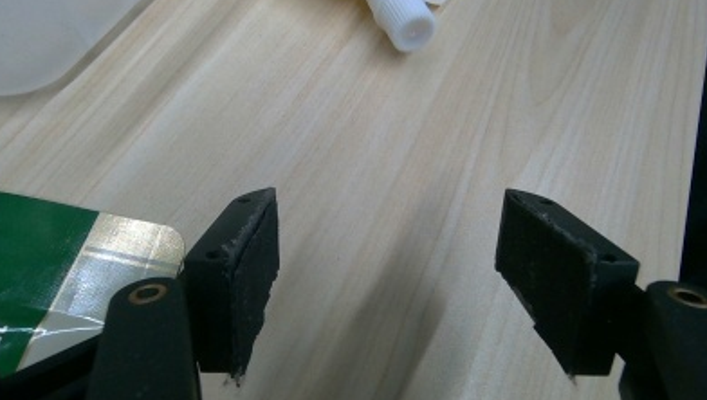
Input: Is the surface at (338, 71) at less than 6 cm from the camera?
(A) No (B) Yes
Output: (A)
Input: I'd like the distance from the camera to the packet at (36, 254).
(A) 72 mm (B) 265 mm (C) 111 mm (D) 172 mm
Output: (C)
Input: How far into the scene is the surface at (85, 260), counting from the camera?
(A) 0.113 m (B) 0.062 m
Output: (A)
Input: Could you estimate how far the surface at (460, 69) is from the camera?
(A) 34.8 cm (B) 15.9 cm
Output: (B)
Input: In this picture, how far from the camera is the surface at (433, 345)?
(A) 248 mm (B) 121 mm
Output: (B)
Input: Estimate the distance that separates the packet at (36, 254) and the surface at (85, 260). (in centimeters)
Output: 1.3 cm
